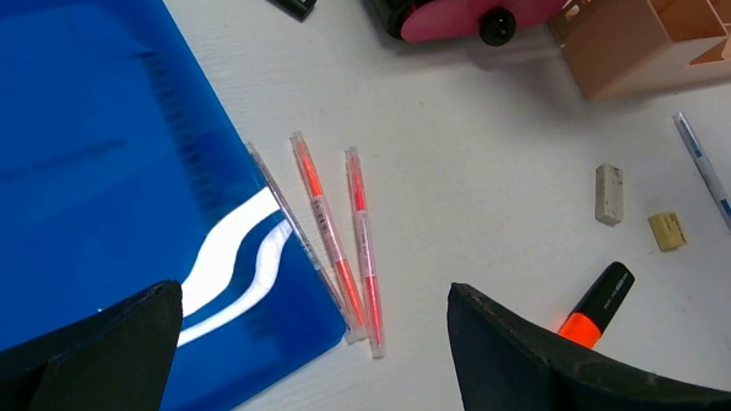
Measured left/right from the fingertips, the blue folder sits 0.130 metres to the left.
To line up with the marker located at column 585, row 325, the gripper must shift right.
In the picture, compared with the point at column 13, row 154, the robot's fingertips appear lower.
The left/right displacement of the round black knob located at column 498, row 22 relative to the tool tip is 0.144 metres to the right.
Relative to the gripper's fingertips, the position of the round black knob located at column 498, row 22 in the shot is higher.
